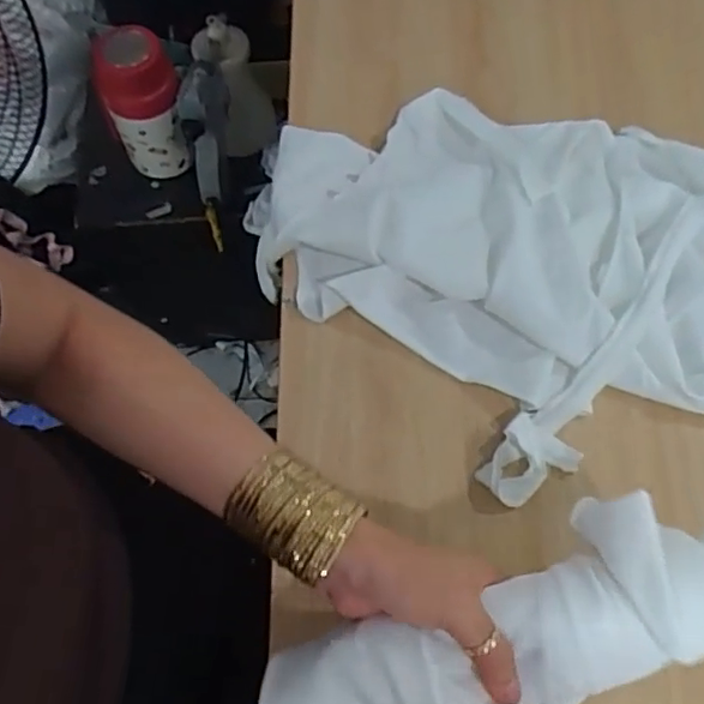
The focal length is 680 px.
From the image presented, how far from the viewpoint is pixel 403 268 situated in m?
0.53

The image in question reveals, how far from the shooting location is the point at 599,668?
33.5 cm

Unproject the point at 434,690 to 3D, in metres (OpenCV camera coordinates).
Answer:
(0.042, 0.171, 0.344)

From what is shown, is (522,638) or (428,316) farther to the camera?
(428,316)

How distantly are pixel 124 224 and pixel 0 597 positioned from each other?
0.69 meters

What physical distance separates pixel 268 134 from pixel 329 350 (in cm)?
60.1

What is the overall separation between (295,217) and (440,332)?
5.84 inches

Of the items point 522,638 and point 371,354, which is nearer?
point 522,638

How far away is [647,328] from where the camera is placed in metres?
0.49

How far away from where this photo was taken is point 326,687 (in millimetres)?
360

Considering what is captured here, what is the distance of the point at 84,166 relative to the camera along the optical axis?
1051 millimetres

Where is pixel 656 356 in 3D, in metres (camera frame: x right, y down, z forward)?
(0.219, 0.003, 0.487)

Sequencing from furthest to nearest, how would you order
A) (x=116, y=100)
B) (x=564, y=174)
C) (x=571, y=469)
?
1. (x=116, y=100)
2. (x=564, y=174)
3. (x=571, y=469)

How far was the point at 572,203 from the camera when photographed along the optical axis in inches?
20.48

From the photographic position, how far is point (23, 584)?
0.41 metres

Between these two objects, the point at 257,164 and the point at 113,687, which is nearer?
the point at 113,687

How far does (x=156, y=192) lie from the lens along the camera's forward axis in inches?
40.37

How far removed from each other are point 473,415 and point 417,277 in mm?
113

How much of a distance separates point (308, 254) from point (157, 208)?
1.752 feet

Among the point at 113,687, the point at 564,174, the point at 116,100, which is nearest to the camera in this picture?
the point at 113,687

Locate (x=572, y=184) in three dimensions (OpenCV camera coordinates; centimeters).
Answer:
(17.0, -13.0, 52.4)

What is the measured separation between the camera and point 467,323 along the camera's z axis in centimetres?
51.6

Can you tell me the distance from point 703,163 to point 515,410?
272mm
